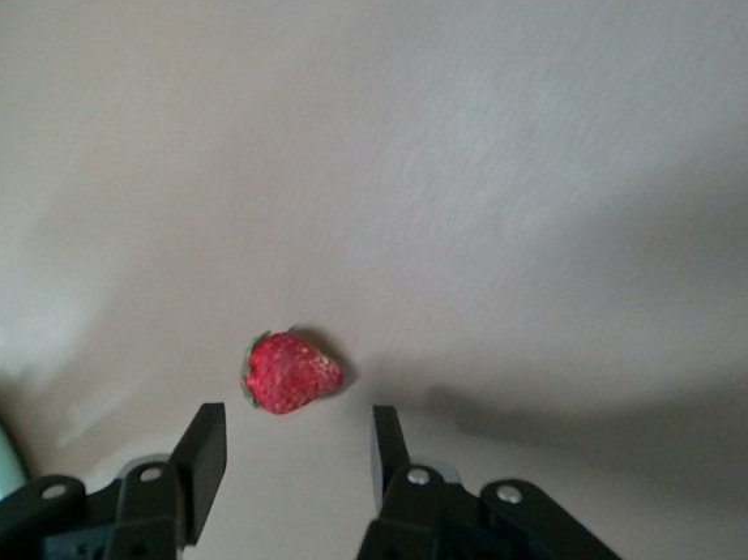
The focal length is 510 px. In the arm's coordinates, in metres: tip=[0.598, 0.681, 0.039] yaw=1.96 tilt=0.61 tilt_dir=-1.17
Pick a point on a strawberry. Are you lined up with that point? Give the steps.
Strawberry: at (285, 373)
Where the gripper would land if lowered vertically: (367, 389)
Offset right in the picture ≈ -0.021 m
Offset up in the picture ≈ 0.011 m
Picture right, in the arm's axes = (cos(yaw), sin(yaw)) = (cos(1.96), sin(1.96)) = (-0.379, 0.925)
Picture up, in the arm's axes = (-sin(yaw), cos(yaw)) = (-0.925, -0.379)
Move = offset right × picture right + offset up × picture up = -0.021 × (-0.379, 0.925) + 0.011 × (-0.925, -0.379) = (-0.002, -0.024) m
Goal = tip + move = (0.598, 0.681) + (-0.002, -0.024) = (0.596, 0.657) m
Distance to move = √((-0.002)² + (-0.024)²) = 0.024 m
Lined up (within 0.02 m)? 0.024 ≥ 0.02, so no
